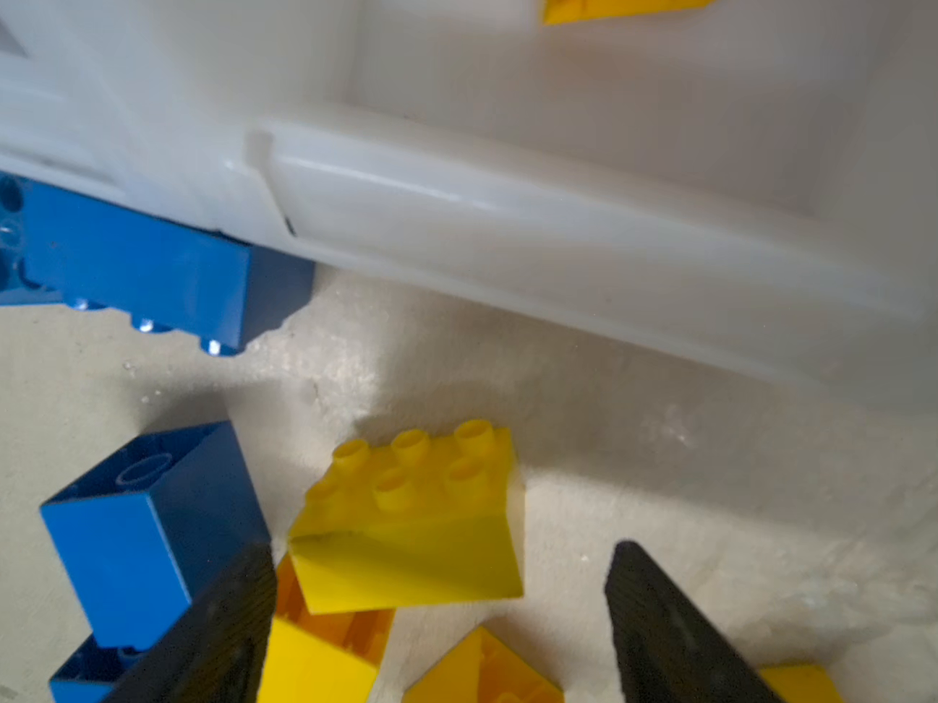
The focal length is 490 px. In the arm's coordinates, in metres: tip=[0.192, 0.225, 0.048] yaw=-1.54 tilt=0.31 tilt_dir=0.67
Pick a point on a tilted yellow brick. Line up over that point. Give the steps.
Tilted yellow brick: pixel (408, 531)
Going straight down, the gripper lands at: (443, 550)
Gap right in the image ~ -0.007 m
Gap up in the image ~ 0.004 m
Image right, in the arm's axes = (cos(yaw), sin(yaw)) = (cos(-1.54), sin(-1.54)) = (0.031, -1.000)
Image up, in the arm's axes = (-sin(yaw), cos(yaw)) = (1.000, 0.031)
Move = gap right * image right + gap up * image up = -0.007 * (0.031, -1.000) + 0.004 * (1.000, 0.031) = (0.004, 0.007) m
New position = tip + move = (0.192, 0.225) + (0.004, 0.007) = (0.196, 0.232) m
Distance to move = sqrt(0.004**2 + 0.007**2) = 0.008 m
Lined up before the move (within 0.02 m)? 0.008 < 0.02, so yes
